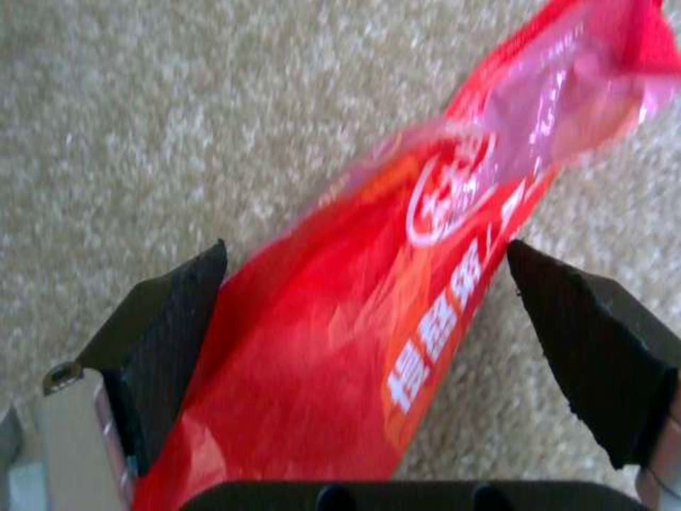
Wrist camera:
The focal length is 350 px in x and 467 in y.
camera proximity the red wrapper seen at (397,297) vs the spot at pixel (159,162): The red wrapper seen at (397,297)
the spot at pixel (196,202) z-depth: 12.7 cm
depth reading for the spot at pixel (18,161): 12.8 cm
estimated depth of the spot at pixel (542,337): 10.3 cm
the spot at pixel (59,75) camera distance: 13.8 cm
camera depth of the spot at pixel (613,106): 13.8 cm
